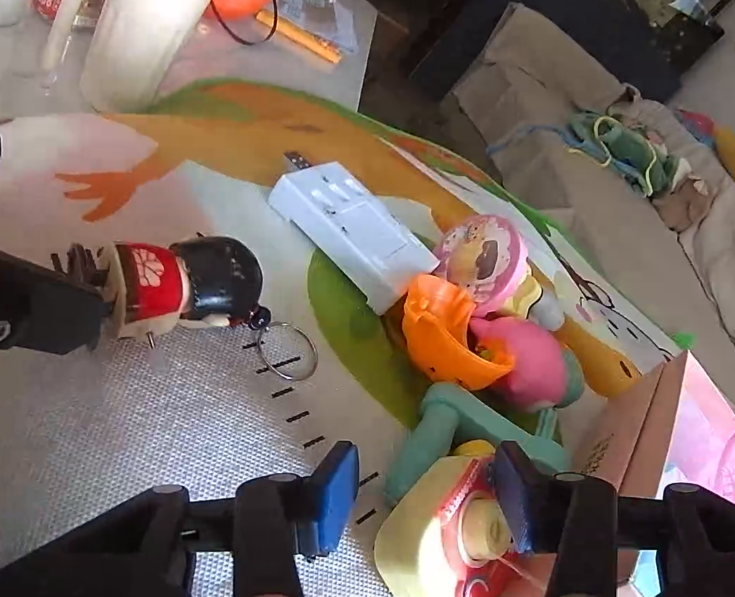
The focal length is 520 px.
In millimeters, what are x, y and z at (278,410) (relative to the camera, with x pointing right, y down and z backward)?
(-31, 37, -173)

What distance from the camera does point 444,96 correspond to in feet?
6.730

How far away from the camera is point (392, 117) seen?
150.2 cm

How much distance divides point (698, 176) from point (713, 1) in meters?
1.417

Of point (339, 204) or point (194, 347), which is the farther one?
point (339, 204)

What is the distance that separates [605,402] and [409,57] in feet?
7.122

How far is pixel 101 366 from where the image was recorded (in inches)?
5.63

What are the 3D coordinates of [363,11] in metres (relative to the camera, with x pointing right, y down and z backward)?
(-0.026, -0.682, -1.116)

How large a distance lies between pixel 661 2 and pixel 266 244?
8.480ft

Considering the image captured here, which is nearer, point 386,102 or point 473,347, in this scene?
point 473,347

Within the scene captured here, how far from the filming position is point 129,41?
0.349m

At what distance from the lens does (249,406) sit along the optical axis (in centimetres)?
16.7

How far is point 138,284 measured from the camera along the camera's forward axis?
0.458 ft

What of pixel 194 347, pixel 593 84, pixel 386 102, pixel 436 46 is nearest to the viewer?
pixel 194 347

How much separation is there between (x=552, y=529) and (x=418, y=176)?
0.314 meters

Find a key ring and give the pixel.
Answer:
(288, 351)

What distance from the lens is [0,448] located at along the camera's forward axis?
0.109 m

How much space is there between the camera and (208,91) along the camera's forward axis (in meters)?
0.473
